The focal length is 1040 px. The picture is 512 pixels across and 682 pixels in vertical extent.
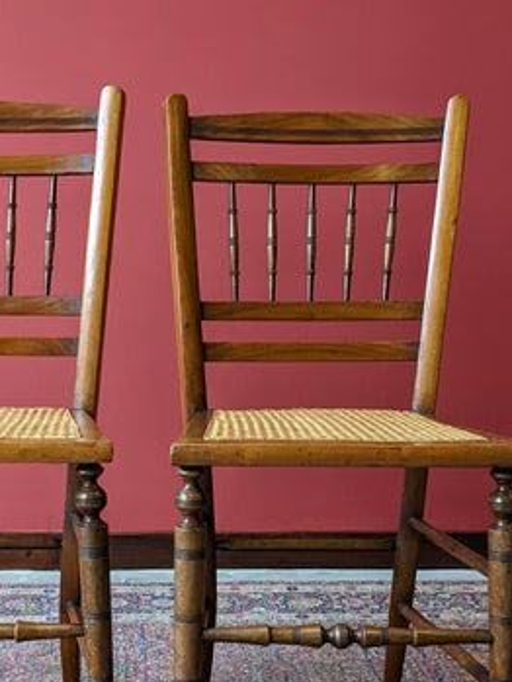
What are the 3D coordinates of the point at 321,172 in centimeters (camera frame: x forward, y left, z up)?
(183, -11, 28)

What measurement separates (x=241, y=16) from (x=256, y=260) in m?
0.56

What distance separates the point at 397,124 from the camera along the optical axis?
1.84m

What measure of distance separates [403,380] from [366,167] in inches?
33.4

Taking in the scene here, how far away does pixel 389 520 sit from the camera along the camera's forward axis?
2616mm

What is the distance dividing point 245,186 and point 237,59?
0.29 meters

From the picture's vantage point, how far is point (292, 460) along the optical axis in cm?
143

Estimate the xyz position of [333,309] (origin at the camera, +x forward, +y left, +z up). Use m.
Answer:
(1.84, -0.13, 0.05)

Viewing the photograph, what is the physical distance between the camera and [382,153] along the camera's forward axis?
2572mm

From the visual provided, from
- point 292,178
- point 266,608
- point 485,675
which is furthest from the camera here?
point 266,608

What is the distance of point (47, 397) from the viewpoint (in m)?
2.46

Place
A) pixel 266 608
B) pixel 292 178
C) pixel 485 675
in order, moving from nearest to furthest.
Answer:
1. pixel 485 675
2. pixel 292 178
3. pixel 266 608

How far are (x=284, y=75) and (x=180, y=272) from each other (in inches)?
38.1

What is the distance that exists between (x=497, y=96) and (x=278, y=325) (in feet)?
2.43

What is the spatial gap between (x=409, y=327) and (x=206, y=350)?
898 mm

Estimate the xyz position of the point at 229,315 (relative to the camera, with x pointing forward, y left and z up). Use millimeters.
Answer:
(1811, 47, 42)

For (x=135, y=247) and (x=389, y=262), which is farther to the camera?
(x=135, y=247)

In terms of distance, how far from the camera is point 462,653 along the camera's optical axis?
1599mm

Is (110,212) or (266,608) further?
(266,608)

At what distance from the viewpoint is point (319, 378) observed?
2.56m

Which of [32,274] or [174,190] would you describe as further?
[32,274]

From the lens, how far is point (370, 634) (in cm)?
148

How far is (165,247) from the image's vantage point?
2.50 m
